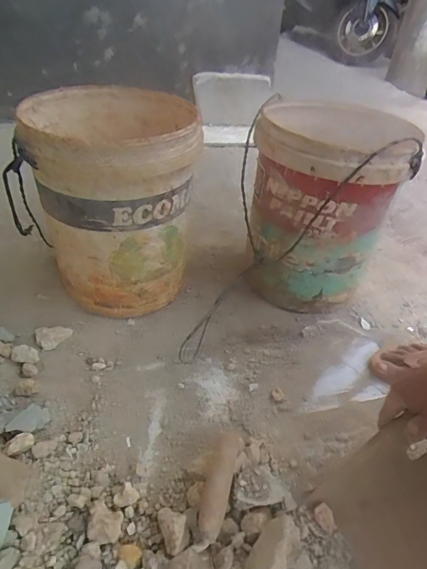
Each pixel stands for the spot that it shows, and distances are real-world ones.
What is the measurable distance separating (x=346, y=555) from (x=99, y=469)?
0.329 meters

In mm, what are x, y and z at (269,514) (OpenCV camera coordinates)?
(68, 278, 484)

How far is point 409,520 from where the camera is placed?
1.577 feet

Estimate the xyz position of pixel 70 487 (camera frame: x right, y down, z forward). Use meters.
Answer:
(-0.183, 0.260, 0.514)

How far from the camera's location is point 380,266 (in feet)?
3.422

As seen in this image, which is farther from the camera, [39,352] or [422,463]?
[39,352]

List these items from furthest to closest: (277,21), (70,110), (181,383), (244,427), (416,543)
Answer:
1. (277,21)
2. (70,110)
3. (181,383)
4. (244,427)
5. (416,543)

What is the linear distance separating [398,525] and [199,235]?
0.790 meters

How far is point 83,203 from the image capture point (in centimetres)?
64.1

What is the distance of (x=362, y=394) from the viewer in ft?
2.201

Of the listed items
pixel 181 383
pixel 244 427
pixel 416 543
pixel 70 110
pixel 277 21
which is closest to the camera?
pixel 416 543

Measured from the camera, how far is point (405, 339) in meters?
0.825

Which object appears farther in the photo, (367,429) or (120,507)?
(367,429)

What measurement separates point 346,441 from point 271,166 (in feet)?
1.570

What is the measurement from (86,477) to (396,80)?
2.736 m

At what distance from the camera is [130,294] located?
2.542ft

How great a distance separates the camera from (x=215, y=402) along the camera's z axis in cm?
65.5

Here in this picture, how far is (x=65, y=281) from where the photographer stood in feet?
2.669

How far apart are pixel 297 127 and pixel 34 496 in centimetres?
81.1

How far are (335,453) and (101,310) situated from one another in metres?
0.496

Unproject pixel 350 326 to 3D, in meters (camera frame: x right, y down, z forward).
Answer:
(0.274, 0.085, 0.802)

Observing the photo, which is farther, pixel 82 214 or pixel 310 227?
pixel 310 227

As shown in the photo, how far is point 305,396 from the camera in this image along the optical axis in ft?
2.173
